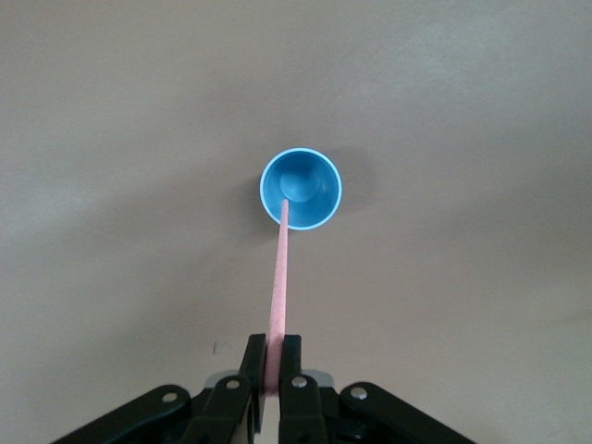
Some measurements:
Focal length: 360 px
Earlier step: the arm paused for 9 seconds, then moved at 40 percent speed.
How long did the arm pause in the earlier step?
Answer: The arm paused for 9 seconds.
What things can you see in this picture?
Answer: There is a blue cup, a pink stick and a black gripper over a plain grey surface.
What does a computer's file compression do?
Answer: It makes files take up less storage space.
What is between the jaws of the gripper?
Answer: A thin pink stick
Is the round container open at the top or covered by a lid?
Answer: It is open at the top, with no lid on it.
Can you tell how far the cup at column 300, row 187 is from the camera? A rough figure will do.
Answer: approx. 44 cm
